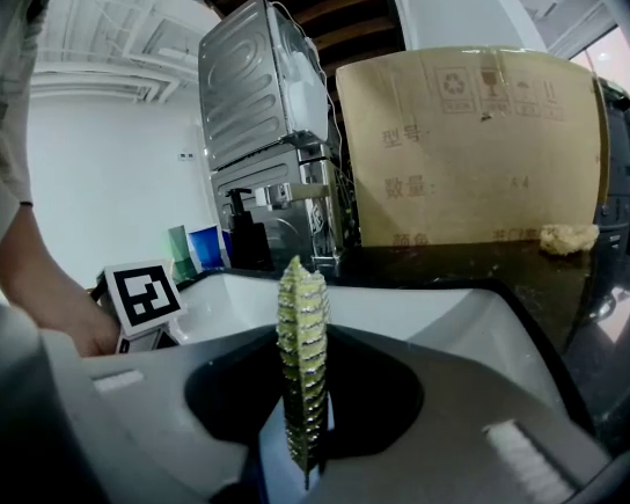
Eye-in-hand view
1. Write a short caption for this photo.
A wrist-camera view over a white basin set in a dark countertop, with a big carton behind it.
2. Which is nearest the camera out of the spot at pixel 294,156 and the point seen at 302,365?
the point seen at 302,365
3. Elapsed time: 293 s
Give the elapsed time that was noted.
293 seconds
4. What is the distance between the camera and the spot at pixel 258,100? Round it.
~20 inches
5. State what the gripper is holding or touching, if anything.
It seems to be holding a narrow, ridged, yellow-green object upright between its jaws.
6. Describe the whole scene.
A gripper reaches over a white basin in a glossy dark counter, with a ridged yellow-green object in front of the camera. Behind the basin are a black pump bottle, a metal panelled unit and a large brown carton with Chinese printing. On the left, a person's arm is beside a black-and-white square marker, in front of a white wall.
